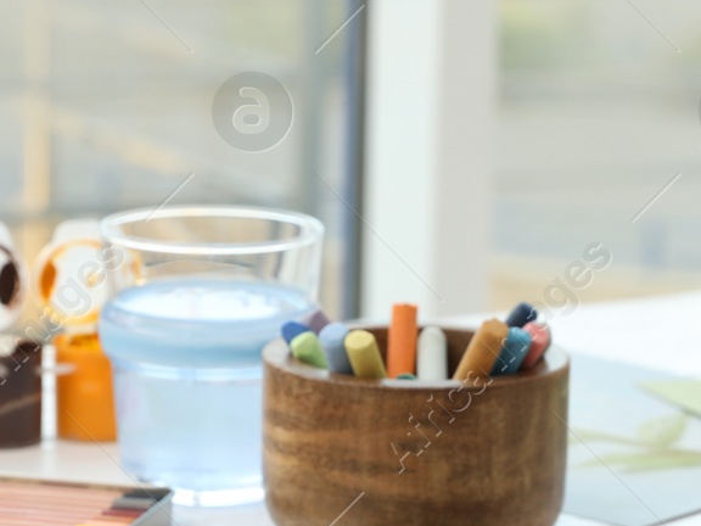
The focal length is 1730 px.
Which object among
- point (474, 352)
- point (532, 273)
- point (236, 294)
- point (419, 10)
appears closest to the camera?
point (474, 352)

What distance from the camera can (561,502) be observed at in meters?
0.84

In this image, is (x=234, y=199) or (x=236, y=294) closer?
(x=236, y=294)

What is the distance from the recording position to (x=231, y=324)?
919 mm

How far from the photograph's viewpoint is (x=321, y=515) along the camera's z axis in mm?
810

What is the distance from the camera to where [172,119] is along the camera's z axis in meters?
3.60

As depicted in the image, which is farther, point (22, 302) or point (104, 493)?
point (22, 302)

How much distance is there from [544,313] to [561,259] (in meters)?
3.70

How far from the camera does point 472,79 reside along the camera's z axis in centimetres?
225

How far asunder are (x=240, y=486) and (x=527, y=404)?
0.64 ft

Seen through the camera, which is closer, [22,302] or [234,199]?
[22,302]

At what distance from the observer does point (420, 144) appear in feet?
7.47

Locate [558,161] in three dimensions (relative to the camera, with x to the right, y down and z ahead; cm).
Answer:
(62, -30, 517)

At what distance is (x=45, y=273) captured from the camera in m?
1.04

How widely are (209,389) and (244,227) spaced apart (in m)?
0.12

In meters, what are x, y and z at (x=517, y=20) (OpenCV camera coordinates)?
(0.50, -0.73, 5.23)

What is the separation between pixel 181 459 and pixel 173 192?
2.39 metres

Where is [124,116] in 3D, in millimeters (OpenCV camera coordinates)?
(-450, -293, 3556)

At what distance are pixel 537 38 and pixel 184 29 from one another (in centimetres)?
194

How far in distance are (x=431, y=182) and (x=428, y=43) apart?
178 millimetres

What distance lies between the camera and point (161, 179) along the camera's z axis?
3568 millimetres

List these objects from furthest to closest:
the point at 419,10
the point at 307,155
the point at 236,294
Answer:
the point at 307,155, the point at 419,10, the point at 236,294

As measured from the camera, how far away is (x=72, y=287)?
1036mm
